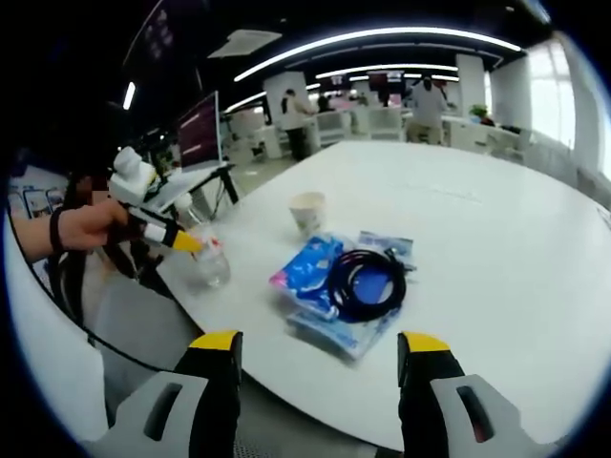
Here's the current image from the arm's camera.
The cup at pixel (306, 213) vs the packet at pixel (310, 271): is the first one nearer the camera? (yes/no) no
What distance is the jar at pixel (211, 262) from the camera at? Give it in cm. 30.7 centimeters
What's the difference between how far the spot at (444, 135) is and how far the spot at (472, 334) is from the camera? Give it in cm. 210.2 centimeters
What's the range from the camera to the spot at (282, 231)? Give it in cm. 45.8 centimeters
I'd like the distance from the camera to the spot at (243, 122). Give it in cm. 412.2 centimeters
Next: the spot at (233, 343) or the spot at (420, 270), which is closer to the camera? the spot at (233, 343)
Can you tell how far the spot at (312, 73) is from the camera? Give it in cm. 353.5 centimeters
